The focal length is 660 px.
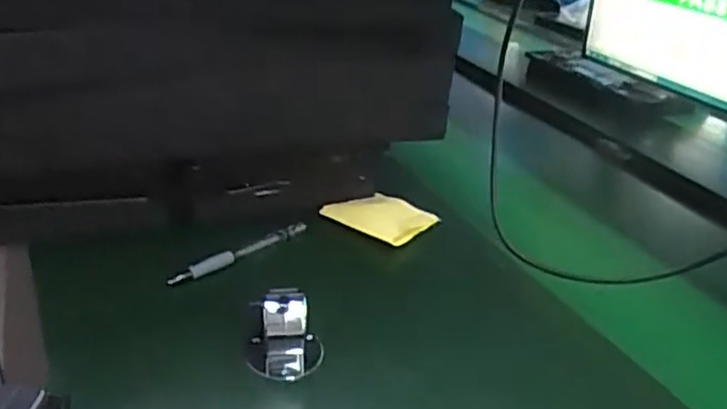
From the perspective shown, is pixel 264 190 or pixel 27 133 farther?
pixel 264 190

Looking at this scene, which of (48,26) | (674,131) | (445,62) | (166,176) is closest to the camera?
(48,26)

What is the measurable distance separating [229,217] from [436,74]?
0.235 m

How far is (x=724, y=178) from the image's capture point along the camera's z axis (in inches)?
42.87

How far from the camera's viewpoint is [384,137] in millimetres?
590

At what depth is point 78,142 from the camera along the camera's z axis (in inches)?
18.41

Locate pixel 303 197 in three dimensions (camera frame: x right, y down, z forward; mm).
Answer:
(-59, -7, 648)

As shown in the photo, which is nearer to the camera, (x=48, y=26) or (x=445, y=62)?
(x=48, y=26)

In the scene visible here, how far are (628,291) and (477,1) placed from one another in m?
1.817

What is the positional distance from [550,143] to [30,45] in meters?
0.748

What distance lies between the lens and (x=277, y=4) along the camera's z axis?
449 mm

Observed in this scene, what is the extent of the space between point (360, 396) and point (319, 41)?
261mm

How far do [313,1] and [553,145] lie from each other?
637 millimetres

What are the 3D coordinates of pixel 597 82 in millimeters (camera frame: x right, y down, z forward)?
(406, -211, 1145)

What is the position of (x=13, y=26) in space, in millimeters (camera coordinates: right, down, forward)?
(-234, -119, 441)

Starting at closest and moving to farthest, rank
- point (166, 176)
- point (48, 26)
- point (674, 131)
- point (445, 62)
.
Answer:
point (48, 26)
point (445, 62)
point (166, 176)
point (674, 131)

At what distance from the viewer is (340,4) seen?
1.498 ft

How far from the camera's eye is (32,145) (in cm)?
46.3

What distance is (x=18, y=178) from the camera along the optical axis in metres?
0.500

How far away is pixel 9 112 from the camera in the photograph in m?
0.445

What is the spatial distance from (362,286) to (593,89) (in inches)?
29.54

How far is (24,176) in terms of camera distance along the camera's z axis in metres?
0.495

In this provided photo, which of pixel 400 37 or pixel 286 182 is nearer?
pixel 400 37
